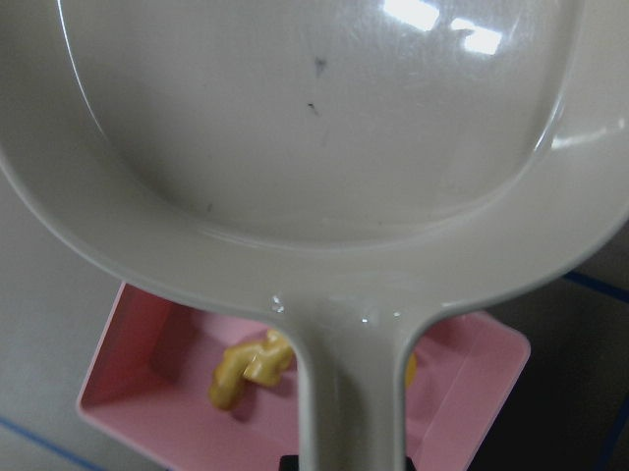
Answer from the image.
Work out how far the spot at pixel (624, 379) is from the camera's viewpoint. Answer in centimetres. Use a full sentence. The spot at pixel (624, 379) appears at a camera distance of 42.9 cm.
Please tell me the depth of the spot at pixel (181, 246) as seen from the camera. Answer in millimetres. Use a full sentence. The spot at pixel (181, 246) has a depth from the camera of 160 mm.
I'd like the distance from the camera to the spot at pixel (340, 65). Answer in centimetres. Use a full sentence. The z-distance from the camera to the spot at pixel (340, 65) is 18.3 cm.
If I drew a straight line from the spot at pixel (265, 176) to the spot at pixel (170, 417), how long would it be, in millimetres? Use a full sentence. The distance separating the spot at pixel (265, 176) and the spot at pixel (170, 417) is roughly 362 mm.
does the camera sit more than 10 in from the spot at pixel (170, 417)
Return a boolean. True
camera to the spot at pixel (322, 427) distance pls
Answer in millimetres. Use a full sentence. The spot at pixel (322, 427) has a depth from the camera of 129 mm.
